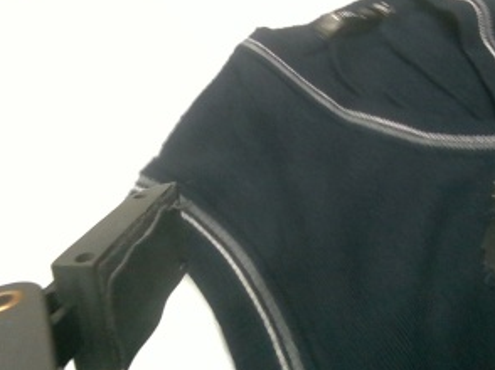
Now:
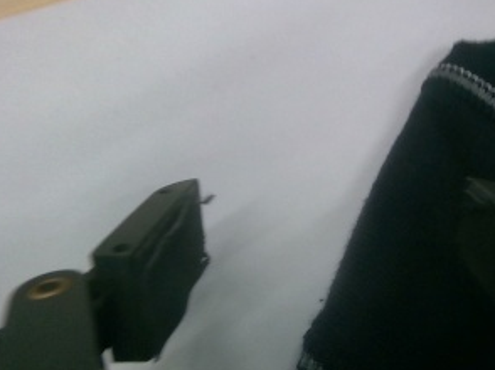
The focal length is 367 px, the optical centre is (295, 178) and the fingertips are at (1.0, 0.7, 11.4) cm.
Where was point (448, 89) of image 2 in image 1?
[246, 53]
